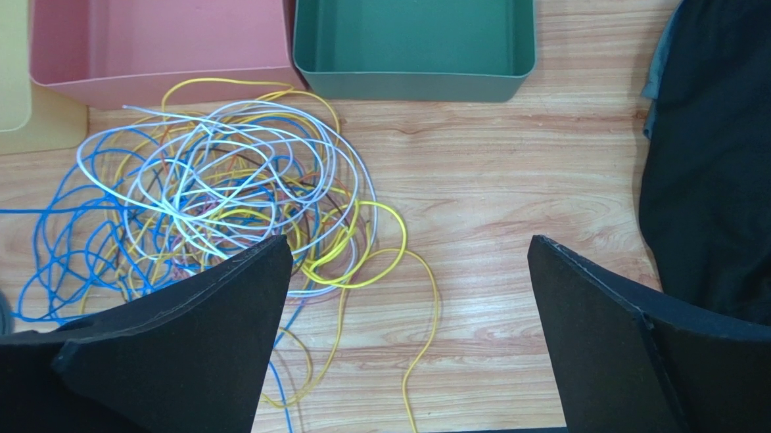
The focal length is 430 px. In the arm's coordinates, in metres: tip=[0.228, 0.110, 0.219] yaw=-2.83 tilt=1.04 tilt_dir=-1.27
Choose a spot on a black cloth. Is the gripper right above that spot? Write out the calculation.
Black cloth: at (739, 186)
Where the gripper would land: (408, 259)
Gap right in the image ≈ 0.258 m
Gap up in the image ≈ 0.053 m
Image right, in the arm's axes = (cos(yaw), sin(yaw)) = (cos(-2.83), sin(-2.83)) = (-0.952, -0.307)
Image up, in the arm's axes = (-sin(yaw), cos(yaw)) = (0.307, -0.952)
Move = gap right * image right + gap up * image up = 0.258 * (-0.952, -0.307) + 0.053 * (0.307, -0.952) = (-0.229, -0.130) m
New position = tip + move = (0.228, 0.110) + (-0.229, -0.130) = (-0.001, -0.020) m
Length of the move = sqrt((-0.229)^2 + (-0.130)^2) = 0.263 m
Lined up (within 0.02 m)? 0.263 >= 0.02, so no
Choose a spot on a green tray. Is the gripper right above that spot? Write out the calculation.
Green tray: at (414, 32)
Where the gripper would land: (408, 259)
Gap right in the image ≈ 0.007 m
Gap up in the image ≈ 0.202 m
Image right, in the arm's axes = (cos(yaw), sin(yaw)) = (cos(-2.83), sin(-2.83)) = (-0.952, -0.307)
Image up, in the arm's axes = (-sin(yaw), cos(yaw)) = (0.307, -0.952)
Move = gap right * image right + gap up * image up = 0.007 * (-0.952, -0.307) + 0.202 * (0.307, -0.952) = (0.055, -0.194) m
New position = tip + move = (0.228, 0.110) + (0.055, -0.194) = (0.283, -0.084) m
Length of the move = sqrt(0.055^2 + (-0.194)^2) = 0.202 m
Lined up (within 0.02 m)? 0.202 >= 0.02, so no
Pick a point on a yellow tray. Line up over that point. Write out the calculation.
Yellow tray: at (40, 119)
Where the gripper would land: (408, 259)
Gap right in the image ≈ -0.281 m
Gap up in the image ≈ 0.107 m
Image right, in the arm's axes = (cos(yaw), sin(yaw)) = (cos(-2.83), sin(-2.83)) = (-0.952, -0.307)
Image up, in the arm's axes = (-sin(yaw), cos(yaw)) = (0.307, -0.952)
Move = gap right * image right + gap up * image up = -0.281 * (-0.952, -0.307) + 0.107 * (0.307, -0.952) = (0.300, -0.016) m
New position = tip + move = (0.228, 0.110) + (0.300, -0.016) = (0.528, 0.094) m
Length of the move = sqrt(0.300^2 + (-0.016)^2) = 0.300 m
Already lined up (within 0.02 m)? 0.300 >= 0.02, so no
